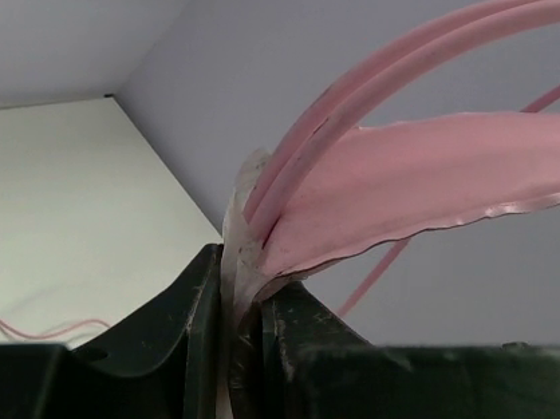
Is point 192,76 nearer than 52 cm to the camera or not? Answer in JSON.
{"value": false}
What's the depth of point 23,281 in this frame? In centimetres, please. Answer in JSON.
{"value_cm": 65.2}
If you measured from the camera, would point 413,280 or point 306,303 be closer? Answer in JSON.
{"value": "point 306,303"}
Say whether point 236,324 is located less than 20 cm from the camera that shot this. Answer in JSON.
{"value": true}
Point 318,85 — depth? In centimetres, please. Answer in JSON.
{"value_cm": 88.7}
